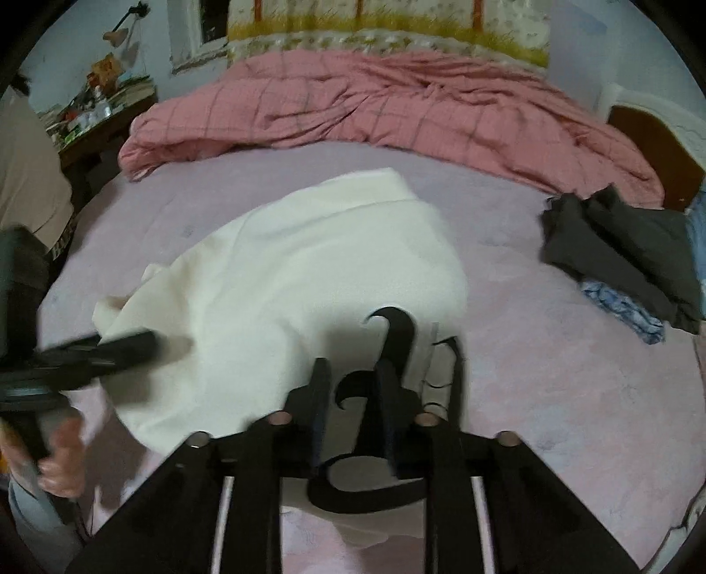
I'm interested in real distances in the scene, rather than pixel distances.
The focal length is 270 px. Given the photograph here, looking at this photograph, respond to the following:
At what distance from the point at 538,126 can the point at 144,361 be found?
2.473 ft

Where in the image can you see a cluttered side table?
(97, 119)

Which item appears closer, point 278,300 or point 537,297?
point 278,300

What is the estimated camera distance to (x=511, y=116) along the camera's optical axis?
418 millimetres

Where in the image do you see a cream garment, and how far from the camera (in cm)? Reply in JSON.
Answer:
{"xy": [309, 265], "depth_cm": 15.1}

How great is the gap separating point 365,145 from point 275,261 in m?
0.519

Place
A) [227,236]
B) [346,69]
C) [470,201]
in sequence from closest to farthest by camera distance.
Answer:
[227,236], [470,201], [346,69]

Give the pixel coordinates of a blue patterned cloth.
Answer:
(627, 309)

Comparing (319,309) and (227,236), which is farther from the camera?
(227,236)

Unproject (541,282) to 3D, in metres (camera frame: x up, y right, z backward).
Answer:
(0.020, 0.255, -0.303)

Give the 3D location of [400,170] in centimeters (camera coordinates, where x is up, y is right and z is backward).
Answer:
(24.0, 9.0, -47.1)

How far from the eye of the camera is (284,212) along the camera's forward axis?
7.15 inches

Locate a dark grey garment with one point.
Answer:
[627,247]

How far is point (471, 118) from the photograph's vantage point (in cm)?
44.4

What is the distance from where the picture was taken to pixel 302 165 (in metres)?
0.489

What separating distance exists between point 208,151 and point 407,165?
49.1 cm

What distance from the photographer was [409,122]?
1.601 feet

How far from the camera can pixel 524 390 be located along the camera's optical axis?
212 millimetres

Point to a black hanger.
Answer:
(393, 322)

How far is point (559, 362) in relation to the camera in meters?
0.227

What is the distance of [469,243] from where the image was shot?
0.346 metres

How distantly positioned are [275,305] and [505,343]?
228mm

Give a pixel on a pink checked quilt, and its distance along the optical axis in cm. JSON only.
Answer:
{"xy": [397, 102], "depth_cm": 50.2}
